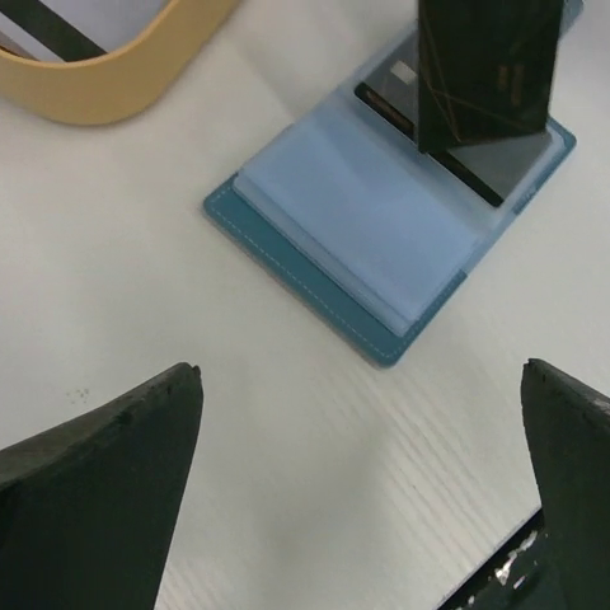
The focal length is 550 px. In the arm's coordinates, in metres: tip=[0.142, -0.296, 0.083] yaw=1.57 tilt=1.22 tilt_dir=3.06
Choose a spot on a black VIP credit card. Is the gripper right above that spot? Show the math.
Black VIP credit card: pixel (487, 41)
Going straight down, the gripper lands at: (320, 412)
Offset right in the picture ≈ 0.042 m
Offset up in the picture ≈ 0.114 m
Picture right, in the arm's axes = (cos(yaw), sin(yaw)) = (cos(1.57), sin(1.57)) = (0.001, 1.000)
Picture up, in the arm's axes = (-sin(yaw), cos(yaw)) = (-1.000, 0.001)
Move = offset right * picture right + offset up * picture up = 0.042 * (0.001, 1.000) + 0.114 * (-1.000, 0.001) = (-0.114, 0.042) m
New position = tip + move = (0.142, -0.296) + (-0.114, 0.042) = (0.028, -0.254) m
Distance to move = sqrt((-0.114)^2 + 0.042^2) = 0.121 m
Lined up (within 0.02 m)? 0.121 >= 0.02, so no
